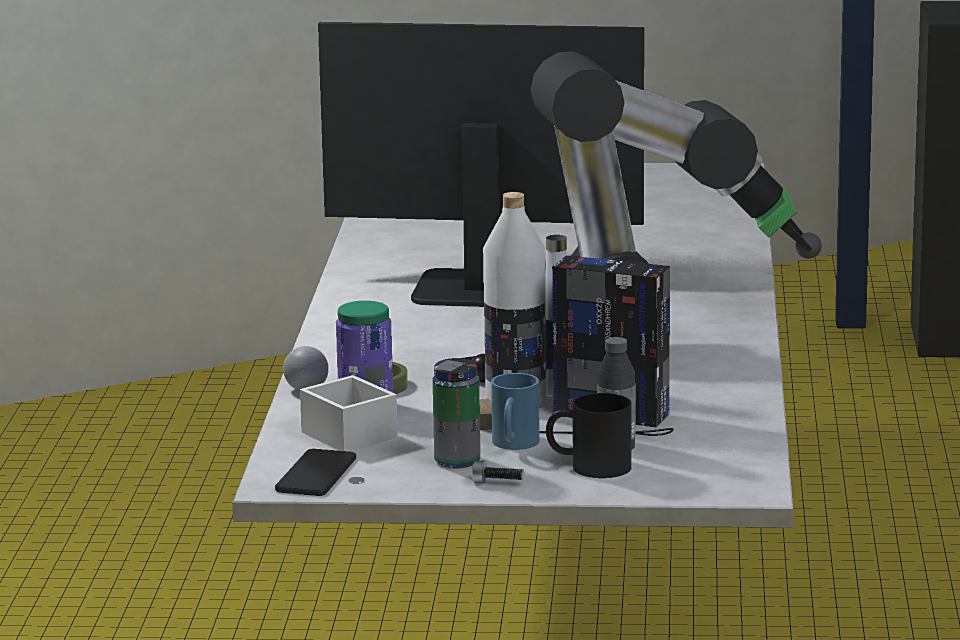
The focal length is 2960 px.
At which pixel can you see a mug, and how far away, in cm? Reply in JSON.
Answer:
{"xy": [598, 435], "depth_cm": 396.4}

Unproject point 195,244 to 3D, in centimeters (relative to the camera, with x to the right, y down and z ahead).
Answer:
(-66.0, -17.5, 686.3)

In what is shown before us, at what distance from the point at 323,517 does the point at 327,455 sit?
155 mm

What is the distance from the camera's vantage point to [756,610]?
5.60 meters

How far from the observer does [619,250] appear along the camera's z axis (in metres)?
4.36

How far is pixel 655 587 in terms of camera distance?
18.728 feet

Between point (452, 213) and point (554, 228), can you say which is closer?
point (452, 213)

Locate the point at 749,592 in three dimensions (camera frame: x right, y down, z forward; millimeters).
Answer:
(518, 523, 5678)

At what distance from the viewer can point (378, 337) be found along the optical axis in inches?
164.94

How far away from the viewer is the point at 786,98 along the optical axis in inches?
296.70

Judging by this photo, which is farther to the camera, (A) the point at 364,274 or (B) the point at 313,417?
(A) the point at 364,274

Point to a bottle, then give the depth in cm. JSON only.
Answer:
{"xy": [514, 297], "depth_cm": 417.7}

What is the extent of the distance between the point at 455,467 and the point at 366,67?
0.90m

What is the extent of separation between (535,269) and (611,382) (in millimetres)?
229

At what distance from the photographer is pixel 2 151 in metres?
6.58

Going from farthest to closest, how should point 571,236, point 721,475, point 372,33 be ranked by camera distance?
point 571,236, point 372,33, point 721,475

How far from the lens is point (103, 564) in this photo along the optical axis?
5.86 m

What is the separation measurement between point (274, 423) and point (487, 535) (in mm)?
1813

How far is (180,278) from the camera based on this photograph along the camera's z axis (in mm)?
6869
